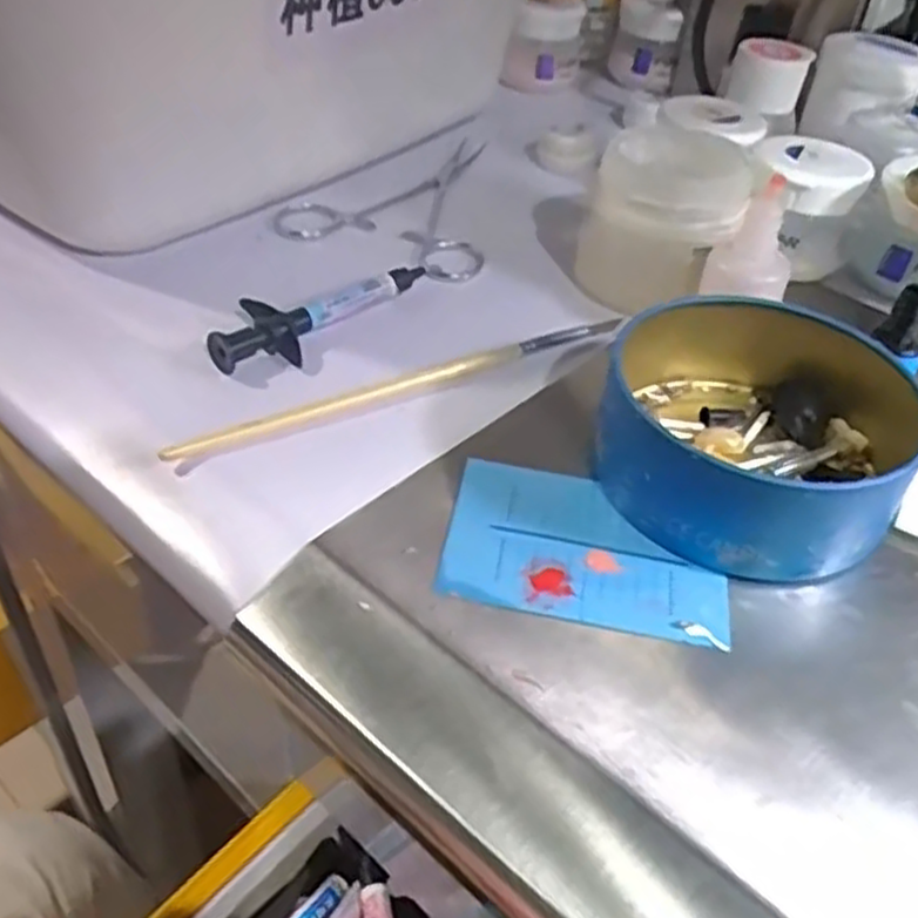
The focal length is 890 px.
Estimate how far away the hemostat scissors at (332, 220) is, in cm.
42.8
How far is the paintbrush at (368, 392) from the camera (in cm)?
31.6
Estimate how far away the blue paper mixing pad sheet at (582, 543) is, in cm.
26.6
